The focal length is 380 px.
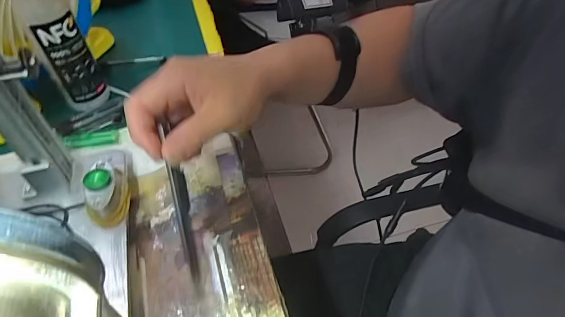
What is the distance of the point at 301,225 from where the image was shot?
1.32m

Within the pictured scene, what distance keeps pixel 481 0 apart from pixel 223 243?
30.6 cm

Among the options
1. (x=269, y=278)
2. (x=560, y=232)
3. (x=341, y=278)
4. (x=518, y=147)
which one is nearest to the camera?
(x=560, y=232)

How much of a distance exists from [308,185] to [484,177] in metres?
1.02

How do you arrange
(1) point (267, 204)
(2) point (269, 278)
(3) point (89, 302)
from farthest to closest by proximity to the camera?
(1) point (267, 204) > (2) point (269, 278) > (3) point (89, 302)

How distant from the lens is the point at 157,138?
281 millimetres

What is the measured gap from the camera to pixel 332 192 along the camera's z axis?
132.9 cm

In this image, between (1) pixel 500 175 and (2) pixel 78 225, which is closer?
(1) pixel 500 175

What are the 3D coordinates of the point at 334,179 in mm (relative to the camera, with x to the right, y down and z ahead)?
(181, 74, 1321)

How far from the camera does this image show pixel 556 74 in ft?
0.78

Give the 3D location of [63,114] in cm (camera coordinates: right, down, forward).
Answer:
(-27.5, -5.6, 48.2)

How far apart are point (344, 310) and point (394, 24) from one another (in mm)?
379

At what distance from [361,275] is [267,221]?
0.73 metres

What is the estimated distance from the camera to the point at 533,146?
0.24 metres

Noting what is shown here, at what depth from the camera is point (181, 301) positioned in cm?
31.9

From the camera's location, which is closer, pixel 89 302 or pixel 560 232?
pixel 89 302

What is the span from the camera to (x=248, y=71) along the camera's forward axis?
0.31 m

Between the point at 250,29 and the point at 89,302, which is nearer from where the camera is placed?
the point at 89,302

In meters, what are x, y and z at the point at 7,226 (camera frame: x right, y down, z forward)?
(-0.110, 0.027, 0.153)

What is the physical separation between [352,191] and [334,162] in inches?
4.86

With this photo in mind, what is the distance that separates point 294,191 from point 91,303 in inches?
44.90

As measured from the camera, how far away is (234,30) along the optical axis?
2.916ft

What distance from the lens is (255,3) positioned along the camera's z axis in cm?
85.4
